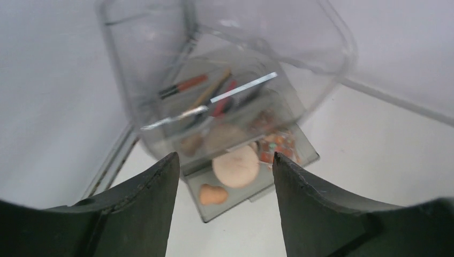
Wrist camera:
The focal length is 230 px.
### Before I go further, how long is the sponge at pixel (213,193)?
A. 5.2 centimeters
B. 8.3 centimeters
C. 3.3 centimeters
A. 5.2 centimeters

### What's the minimum gripper opening that fits around the sponge at pixel (213,193)?
A. 3.3 centimeters
B. 7.2 centimeters
A. 3.3 centimeters

### how far away is the red pencil at pixel (185,85) from the camera in this shot
A. 71.4 centimeters
B. 45.7 centimeters
B. 45.7 centimeters

### Give me the depth of the disc at pixel (235,166).
A. 81.1 centimeters
B. 44.1 centimeters
C. 24.0 centimeters
B. 44.1 centimeters

